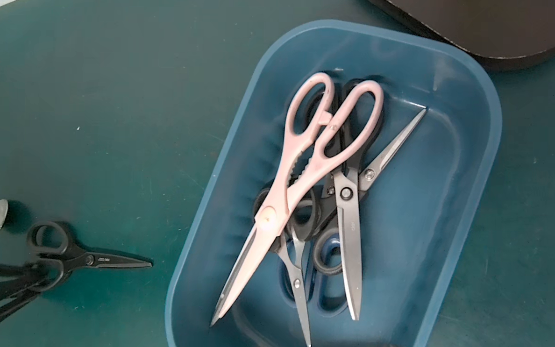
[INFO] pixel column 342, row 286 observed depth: 23.7 centimeters.
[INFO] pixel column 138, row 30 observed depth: 40.4 centimeters.
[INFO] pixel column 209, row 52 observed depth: 35.2 centimeters.
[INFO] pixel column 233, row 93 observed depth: 32.7 centimeters.
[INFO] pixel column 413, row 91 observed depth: 23.3 centimeters.
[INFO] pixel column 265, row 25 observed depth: 32.9 centimeters.
